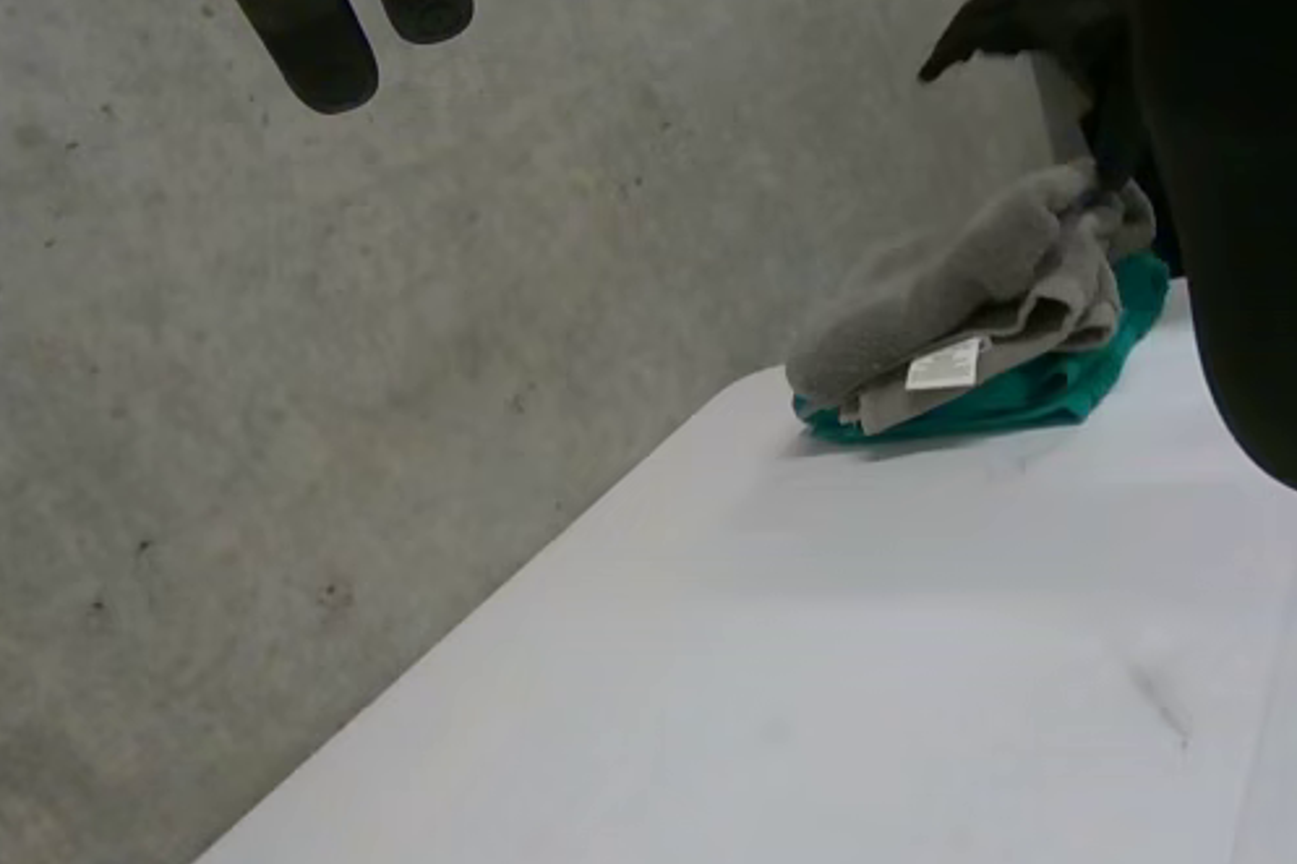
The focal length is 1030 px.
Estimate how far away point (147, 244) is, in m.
0.619
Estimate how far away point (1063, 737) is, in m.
0.370
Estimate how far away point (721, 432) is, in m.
0.856
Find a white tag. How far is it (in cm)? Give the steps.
Position in the image: (948, 369)
Edges: (912, 362), (977, 362)
Size in pixels = 977 - 912 = 65 px
Actual size ≈ 4.0 cm
Distance from the camera = focal length × actual size / size in pixels = 1030 × 4.0 / 65 = 63.4 cm
